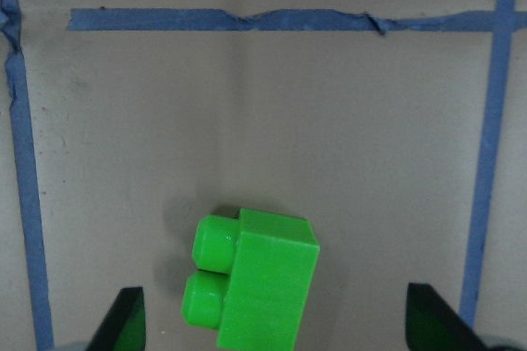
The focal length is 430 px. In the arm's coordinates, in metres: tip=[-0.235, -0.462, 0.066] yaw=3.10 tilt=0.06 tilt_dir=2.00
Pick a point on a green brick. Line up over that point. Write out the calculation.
Green brick: pixel (254, 259)
Where the gripper would land: (265, 253)
Gap right in the image ≈ -0.005 m
Gap up in the image ≈ -0.003 m
Image right, in the arm's axes = (cos(yaw), sin(yaw)) = (cos(3.10), sin(3.10)) = (-0.999, 0.042)
Image up, in the arm's axes = (-sin(yaw), cos(yaw)) = (-0.042, -0.999)
Move = gap right · image right + gap up · image up = -0.005 · (-0.999, 0.042) + (-0.003) · (-0.042, -0.999) = (0.005, 0.003) m
Target = tip + move = (-0.235, -0.462) + (0.005, 0.003) = (-0.230, -0.459) m
Length of the move = √(0.005² + 0.003²) = 0.006 m
Lined up to begin with (within 0.02 m)? 0.006 < 0.02, so yes
